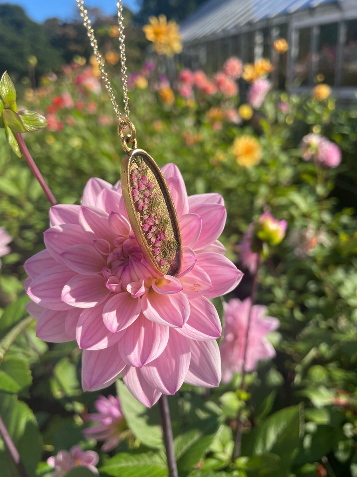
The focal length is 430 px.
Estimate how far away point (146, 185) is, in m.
0.163
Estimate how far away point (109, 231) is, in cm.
18.5
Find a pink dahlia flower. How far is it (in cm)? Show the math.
Pixel: (133, 291)
Opposite edges: (61, 206), (211, 385)
Size in the image = sqrt((211 - 61)**2 + (385 - 206)**2) = 234 px
Actual size ~ 9.6 cm
Distance = focal length * actual size / size in the image = 430 * 9.6 / 234 = 17.6 cm
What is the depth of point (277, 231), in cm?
26.2
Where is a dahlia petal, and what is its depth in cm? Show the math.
Pixel: (169, 365)
Opposite edges: (157, 389), (183, 336)
Size in the image = sqrt((183 - 157)**2 + (389 - 336)**2) = 59 px
Actual size ~ 2.4 cm
Distance = focal length * actual size / size in the image = 430 * 2.4 / 59 = 17.5 cm
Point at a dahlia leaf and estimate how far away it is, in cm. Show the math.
Pixel: (140, 418)
Opposite edges: (117, 381), (159, 446)
Size in the image = sqrt((159 - 117)**2 + (446 - 381)**2) = 77 px
Actual size ~ 4.4 cm
Distance = focal length * actual size / size in the image = 430 * 4.4 / 77 = 24.6 cm
